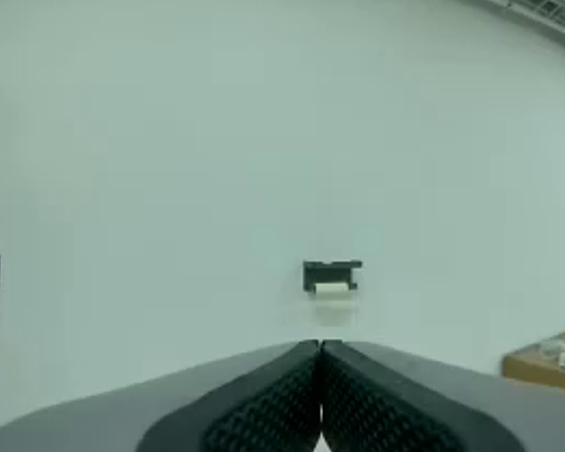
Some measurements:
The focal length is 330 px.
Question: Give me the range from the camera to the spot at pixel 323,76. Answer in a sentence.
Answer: Looking through the camera, the spot at pixel 323,76 is about 1.171 metres away.

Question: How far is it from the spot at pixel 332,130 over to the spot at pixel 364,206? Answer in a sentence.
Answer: The segment joining the spot at pixel 332,130 and the spot at pixel 364,206 has a length of 0.308 metres.

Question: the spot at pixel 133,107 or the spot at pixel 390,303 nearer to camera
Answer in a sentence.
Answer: Of the spot at pixel 133,107 and the spot at pixel 390,303, nearest the camera position is the spot at pixel 133,107.

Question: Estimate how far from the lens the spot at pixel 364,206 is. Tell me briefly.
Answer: The depth of the spot at pixel 364,206 is 1.170 metres.

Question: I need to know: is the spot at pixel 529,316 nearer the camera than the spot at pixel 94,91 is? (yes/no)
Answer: no

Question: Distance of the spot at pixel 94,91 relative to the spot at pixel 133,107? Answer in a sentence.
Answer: The estimated distance from the spot at pixel 94,91 to the spot at pixel 133,107 is 0.154 metres.

